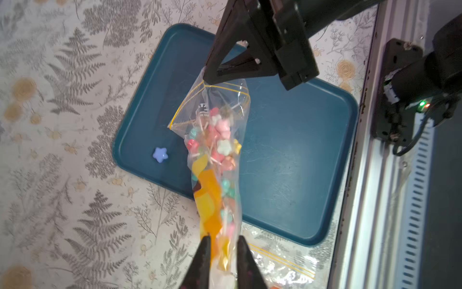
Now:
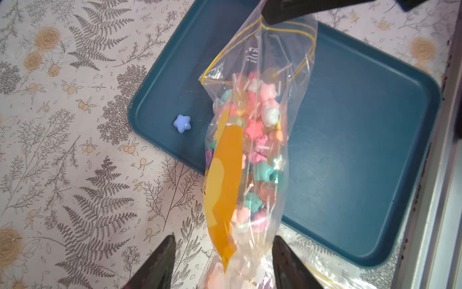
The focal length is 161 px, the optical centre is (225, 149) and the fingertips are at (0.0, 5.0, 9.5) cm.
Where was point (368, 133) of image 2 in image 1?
[308, 142]
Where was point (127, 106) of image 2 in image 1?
[110, 144]
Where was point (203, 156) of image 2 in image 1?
[181, 179]
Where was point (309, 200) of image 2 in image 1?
[268, 202]
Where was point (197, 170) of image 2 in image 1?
[177, 191]
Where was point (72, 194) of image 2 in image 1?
[71, 227]
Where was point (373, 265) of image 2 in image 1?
[316, 243]
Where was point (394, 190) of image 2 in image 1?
[329, 184]
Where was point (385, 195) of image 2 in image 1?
[323, 189]
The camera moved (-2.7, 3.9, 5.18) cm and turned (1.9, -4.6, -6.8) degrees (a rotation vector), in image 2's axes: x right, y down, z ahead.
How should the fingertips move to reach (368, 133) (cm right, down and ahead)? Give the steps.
In image 1: (308, 142)
Lens distortion: small
Without the rotation = (308, 142) rotated by (-1.9, 4.6, 6.8) degrees = (325, 158)
Parallax in x = 325 − 368 = -43 px
Pixels from centre = 325 − 225 = 100 px
Depth = (focal length × move right − pixels from centre × move ahead) / parallax = (161 × (-2.7) − 100 × 5.18) / (-43) = (-434.7 − 518) / (-43) = -952.7 / (-43) = 22.2 cm
Right of the camera = (x − centre x) × depth / focal length = (368 − 225) × 22.2 / 161 = 19.7 cm
Down from the camera = (y − centre y) × depth / focal length = (133 − 149) × 22.2 / 161 = -2.2 cm
Offset = (right, down, depth) − fingertips = (19.7, -2.2, 22.2) − (0.0, 5.0, 9.5) = (19.7, -7.2, 12.7) cm
Between the fingers? no
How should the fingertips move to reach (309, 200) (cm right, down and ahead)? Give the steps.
In image 1: (268, 202)
Lens distortion: small
Without the rotation = (268, 202) rotated by (-1.9, 4.6, 6.8) degrees = (276, 215)
Parallax in x = 276 − 309 = -33 px
Pixels from centre = 276 − 225 = 51 px
Depth = (focal length × move right − pixels from centre × move ahead) / parallax = (161 × (-2.7) − 51 × 5.18) / (-33) = (-434.7 − 264.18) / (-33) = -698.88 / (-33) = 21.2 cm
Right of the camera ≈ 11.0 cm
Down from the camera ≈ 6.3 cm
Offset = (right, down, depth) − fingertips = (11.0, 6.3, 21.2) − (0.0, 5.0, 9.5) = (11.0, 1.3, 11.7) cm
Between the fingers? no
